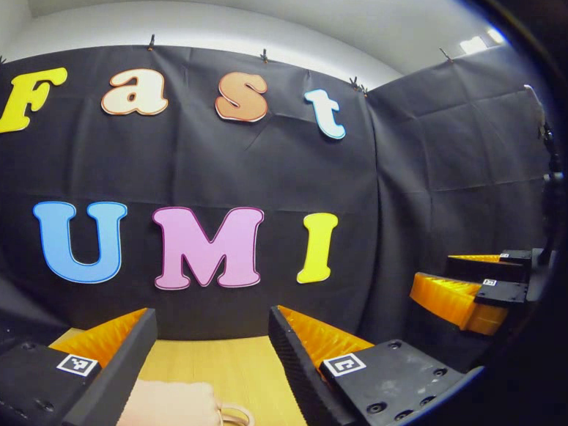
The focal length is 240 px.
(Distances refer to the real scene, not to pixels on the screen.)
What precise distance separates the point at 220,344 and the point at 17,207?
105.1 centimetres

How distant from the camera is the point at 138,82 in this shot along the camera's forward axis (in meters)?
0.634

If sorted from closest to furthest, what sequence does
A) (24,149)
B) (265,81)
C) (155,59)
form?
(24,149)
(155,59)
(265,81)

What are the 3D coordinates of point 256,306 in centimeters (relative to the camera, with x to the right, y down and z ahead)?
(-8.4, 41.4, 84.6)

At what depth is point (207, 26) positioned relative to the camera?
98.0 cm

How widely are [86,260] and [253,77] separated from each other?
107.0 cm

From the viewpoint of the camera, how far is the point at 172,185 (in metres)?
0.721

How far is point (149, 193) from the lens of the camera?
693 millimetres

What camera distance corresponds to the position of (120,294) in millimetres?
638

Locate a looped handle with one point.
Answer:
(244, 421)

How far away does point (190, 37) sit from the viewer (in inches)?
36.55

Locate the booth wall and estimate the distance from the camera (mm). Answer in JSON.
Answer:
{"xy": [199, 161], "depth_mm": 752}

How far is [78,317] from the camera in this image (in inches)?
22.00

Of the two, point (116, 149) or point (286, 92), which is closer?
point (116, 149)

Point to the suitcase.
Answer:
[174, 421]

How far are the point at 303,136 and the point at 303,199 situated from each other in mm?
310

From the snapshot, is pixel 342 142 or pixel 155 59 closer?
pixel 155 59

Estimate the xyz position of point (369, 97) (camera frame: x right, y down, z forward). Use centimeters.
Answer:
(59.0, -76.7, 123.2)

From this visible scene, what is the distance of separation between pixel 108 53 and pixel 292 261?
1.295 m

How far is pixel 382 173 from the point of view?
3.838ft
